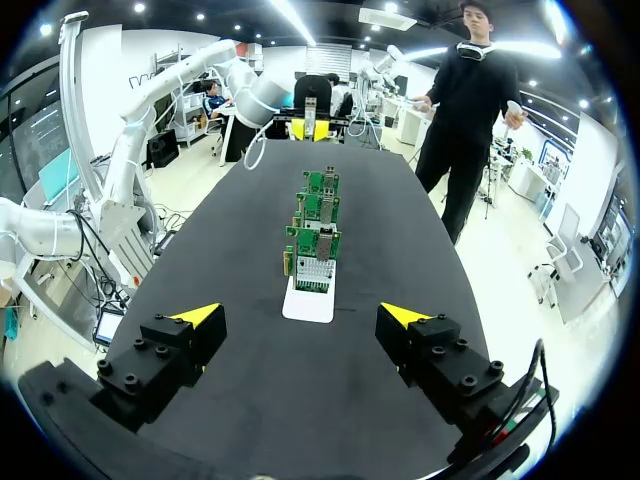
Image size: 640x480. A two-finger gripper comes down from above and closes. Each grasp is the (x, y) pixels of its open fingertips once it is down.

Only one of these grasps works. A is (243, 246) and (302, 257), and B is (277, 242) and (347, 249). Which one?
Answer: B

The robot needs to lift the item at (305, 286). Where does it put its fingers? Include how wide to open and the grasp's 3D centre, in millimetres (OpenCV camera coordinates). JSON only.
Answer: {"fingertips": [[277, 244], [348, 249]], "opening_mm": 87, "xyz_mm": [6, 16, 257]}

